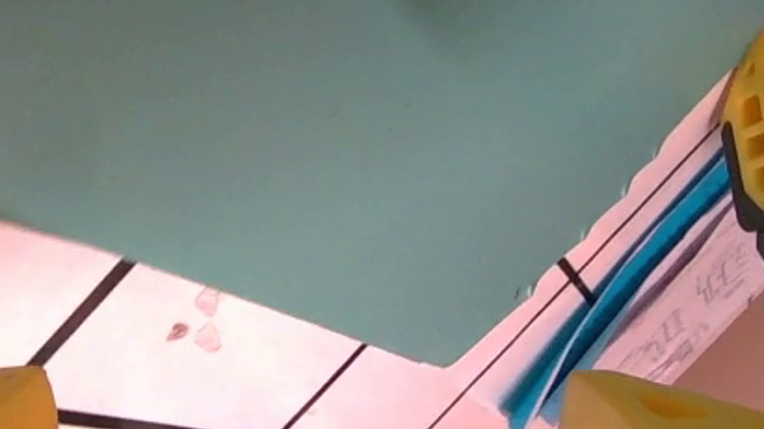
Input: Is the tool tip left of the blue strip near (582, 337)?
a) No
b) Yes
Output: b
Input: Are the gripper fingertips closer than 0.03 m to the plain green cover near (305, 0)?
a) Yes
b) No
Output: b
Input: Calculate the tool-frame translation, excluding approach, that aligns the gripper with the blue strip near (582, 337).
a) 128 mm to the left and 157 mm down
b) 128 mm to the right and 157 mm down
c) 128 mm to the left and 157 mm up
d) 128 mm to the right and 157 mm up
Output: b
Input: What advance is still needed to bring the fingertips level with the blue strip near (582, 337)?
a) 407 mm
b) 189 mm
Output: b
